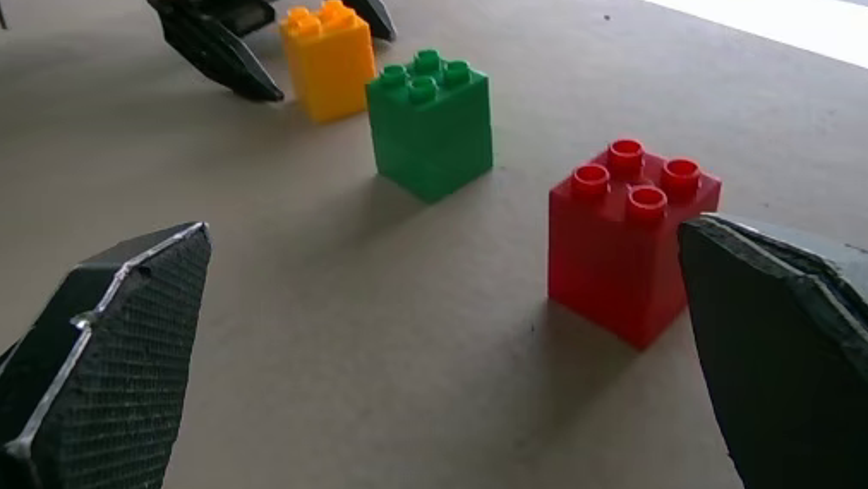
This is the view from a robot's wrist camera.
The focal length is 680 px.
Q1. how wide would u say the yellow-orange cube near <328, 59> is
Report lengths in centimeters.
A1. 3.5 cm

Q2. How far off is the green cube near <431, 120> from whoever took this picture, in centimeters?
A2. 21.6 cm

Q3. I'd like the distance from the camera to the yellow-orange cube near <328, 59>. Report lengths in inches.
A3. 10.8 in

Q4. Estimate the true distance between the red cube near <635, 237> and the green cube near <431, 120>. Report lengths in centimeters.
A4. 8.1 cm

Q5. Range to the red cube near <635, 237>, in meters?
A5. 0.155 m

